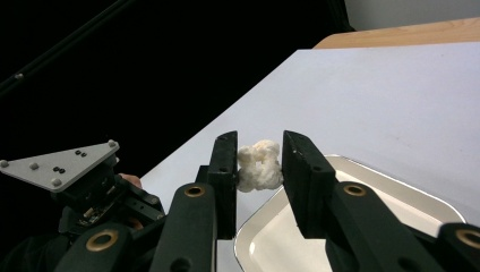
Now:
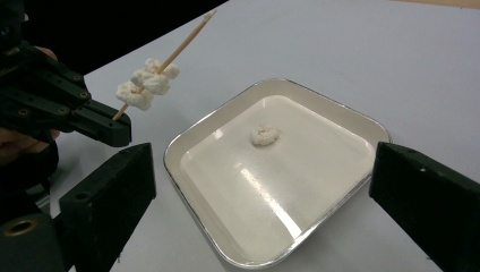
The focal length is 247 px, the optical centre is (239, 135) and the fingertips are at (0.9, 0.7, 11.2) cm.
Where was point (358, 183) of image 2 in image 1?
out of view
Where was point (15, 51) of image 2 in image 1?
[112, 189]
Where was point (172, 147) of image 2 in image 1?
[240, 238]
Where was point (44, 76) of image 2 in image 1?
[131, 205]
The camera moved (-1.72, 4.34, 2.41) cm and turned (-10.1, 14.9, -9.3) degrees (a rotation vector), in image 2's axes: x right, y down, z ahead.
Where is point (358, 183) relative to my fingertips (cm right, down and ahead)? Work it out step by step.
Match in image 1: out of view, so can't triangulate
Depth by eye ~ 15.8 cm
Right of the camera = (x - centre x) * depth / focal length = (358 - 239) * 15.8 / 247 = 7.6 cm
Down from the camera = (y - centre y) * depth / focal length = (183 - 135) * 15.8 / 247 = 3.1 cm
From the fingertips = (right, down, depth) - fingertips = (7.6, 3.1, 15.8) - (0.9, 0.7, 11.2) = (6.7, 2.4, 4.6) cm
Between the fingers? no
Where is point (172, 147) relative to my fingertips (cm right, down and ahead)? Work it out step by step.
Match in image 1: (240, 238)
Lens distortion: small
Corrected for the turn = (240, 238) rotated by (10.1, -14.9, 9.3) degrees = (163, 187)
Disparity in y = 187 - 147 = 40 px
Pixels from centre = 187 - 135 = 52 px
Depth = (focal length * move down - pixels from centre * move ahead) / disparity = (247 * 4.34 - 52 * 2.41) / 40 = (1071.98 - 125.32) / 40 = 946.66 / 40 = 23.7 cm
Right of the camera = (x - centre x) * depth / focal length = (172 - 239) * 23.7 / 247 = -6.4 cm
Down from the camera = (y - centre y) * depth / focal length = (147 - 135) * 23.7 / 247 = 1.2 cm
From the fingertips = (right, down, depth) - fingertips = (-6.4, 1.2, 23.7) - (0.9, 0.7, 11.2) = (-7.3, 0.5, 12.5) cm
Between the fingers? no
